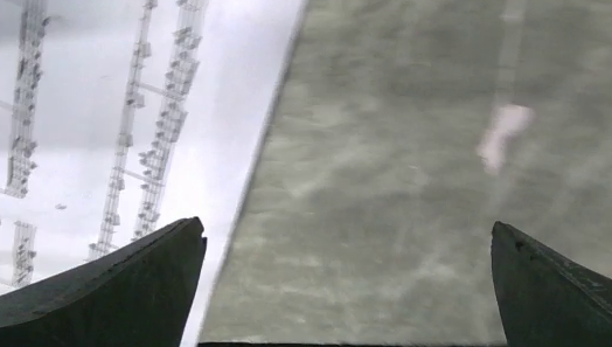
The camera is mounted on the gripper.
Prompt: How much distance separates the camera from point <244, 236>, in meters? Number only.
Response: 0.241

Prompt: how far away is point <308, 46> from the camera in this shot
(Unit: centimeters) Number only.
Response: 19.6

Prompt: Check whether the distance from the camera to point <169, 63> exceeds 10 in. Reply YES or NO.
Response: NO

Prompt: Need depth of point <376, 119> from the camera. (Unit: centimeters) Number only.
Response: 20.7

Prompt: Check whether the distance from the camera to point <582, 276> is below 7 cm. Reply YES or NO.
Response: NO

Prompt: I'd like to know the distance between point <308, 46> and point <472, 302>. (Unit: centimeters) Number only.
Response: 15.0

